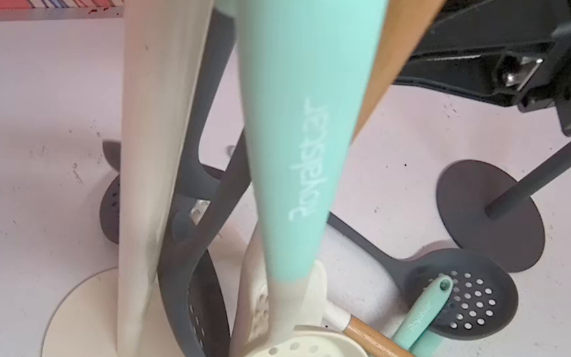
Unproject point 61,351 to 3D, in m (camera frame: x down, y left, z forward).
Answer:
(0.136, 0.189, 0.357)

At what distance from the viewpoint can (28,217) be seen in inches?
15.82

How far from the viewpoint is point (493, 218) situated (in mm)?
573

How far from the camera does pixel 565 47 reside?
0.184m

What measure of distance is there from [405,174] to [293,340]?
1.233ft

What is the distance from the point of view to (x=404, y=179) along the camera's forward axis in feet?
1.874

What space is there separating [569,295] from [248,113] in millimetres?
588

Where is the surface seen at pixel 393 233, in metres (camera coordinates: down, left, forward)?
(0.058, -0.118, 0.526)

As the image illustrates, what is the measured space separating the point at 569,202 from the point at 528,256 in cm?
12.5

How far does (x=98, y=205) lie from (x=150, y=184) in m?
0.313

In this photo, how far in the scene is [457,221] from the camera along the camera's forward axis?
0.557 metres

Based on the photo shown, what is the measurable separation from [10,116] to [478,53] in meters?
0.444

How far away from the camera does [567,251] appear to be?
0.590m

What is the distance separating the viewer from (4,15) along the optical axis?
51.5cm

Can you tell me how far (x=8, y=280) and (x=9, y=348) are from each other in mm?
56

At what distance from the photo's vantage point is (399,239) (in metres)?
0.524

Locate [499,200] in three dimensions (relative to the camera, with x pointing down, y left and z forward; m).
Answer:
(0.025, -0.245, 0.562)

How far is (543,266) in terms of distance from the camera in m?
0.567
